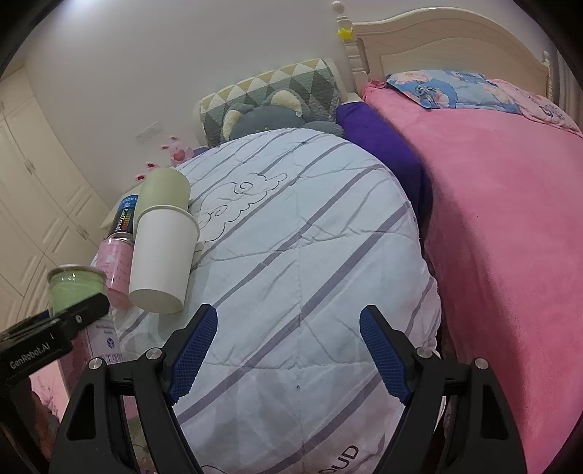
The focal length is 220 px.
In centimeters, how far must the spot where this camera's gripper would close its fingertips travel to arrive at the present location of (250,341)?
3.9

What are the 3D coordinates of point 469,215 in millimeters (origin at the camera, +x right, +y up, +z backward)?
(347, 66, -319)

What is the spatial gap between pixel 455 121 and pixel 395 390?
2.668 feet

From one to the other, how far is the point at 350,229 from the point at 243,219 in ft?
0.376

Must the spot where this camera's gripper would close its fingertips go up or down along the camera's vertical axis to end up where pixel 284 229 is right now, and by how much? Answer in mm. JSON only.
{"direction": "up", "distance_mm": 55}

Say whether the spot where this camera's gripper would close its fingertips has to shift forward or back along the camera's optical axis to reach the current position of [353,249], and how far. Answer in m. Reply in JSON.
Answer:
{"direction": "forward", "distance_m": 0.034}

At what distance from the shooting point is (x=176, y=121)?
1.066 meters

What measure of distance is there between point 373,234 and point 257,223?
0.113 m

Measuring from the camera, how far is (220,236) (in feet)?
0.755

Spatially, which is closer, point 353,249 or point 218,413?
point 218,413

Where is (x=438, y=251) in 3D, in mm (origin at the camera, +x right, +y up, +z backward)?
(367, -2, -457)

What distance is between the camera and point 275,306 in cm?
15.6

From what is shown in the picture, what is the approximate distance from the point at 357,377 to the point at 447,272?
0.446 meters

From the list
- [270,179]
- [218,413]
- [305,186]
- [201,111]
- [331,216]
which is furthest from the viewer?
[201,111]

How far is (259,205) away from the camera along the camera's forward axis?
0.240m

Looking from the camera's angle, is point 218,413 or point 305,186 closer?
point 218,413

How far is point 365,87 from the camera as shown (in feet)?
2.767

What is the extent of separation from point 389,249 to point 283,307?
0.090 metres

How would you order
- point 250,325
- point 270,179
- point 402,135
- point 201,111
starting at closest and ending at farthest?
point 250,325 < point 270,179 < point 402,135 < point 201,111

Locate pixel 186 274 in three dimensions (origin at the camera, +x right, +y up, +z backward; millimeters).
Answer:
(-91, -22, -190)

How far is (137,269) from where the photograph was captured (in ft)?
0.527

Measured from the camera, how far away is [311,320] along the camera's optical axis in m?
0.139

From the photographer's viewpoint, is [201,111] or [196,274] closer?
[196,274]

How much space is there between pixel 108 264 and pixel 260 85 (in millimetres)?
993

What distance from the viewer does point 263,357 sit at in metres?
0.133

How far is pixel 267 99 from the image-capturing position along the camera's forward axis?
2.558 feet

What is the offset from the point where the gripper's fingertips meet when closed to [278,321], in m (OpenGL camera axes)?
(-0.007, -0.012, -0.018)
